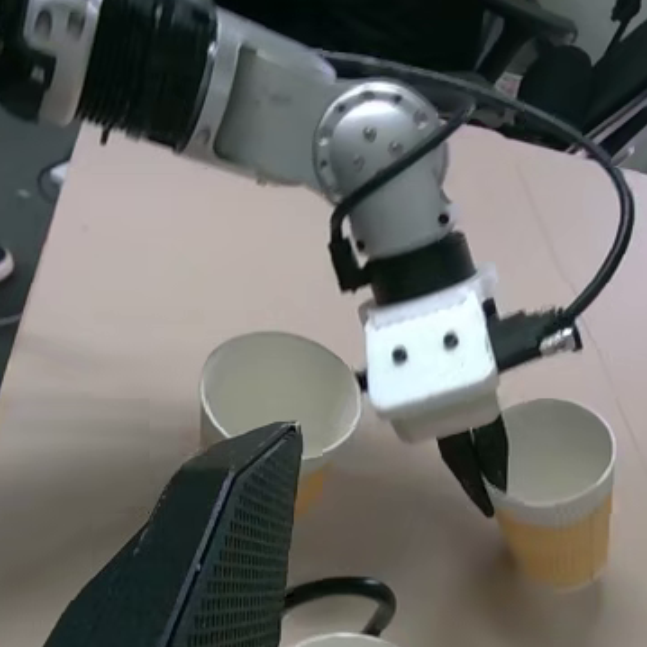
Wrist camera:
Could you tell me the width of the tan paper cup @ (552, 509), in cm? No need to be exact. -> 6 cm.
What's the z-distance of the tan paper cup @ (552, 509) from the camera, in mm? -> 343 mm.
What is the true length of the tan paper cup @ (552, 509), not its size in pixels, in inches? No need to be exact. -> 4 in.
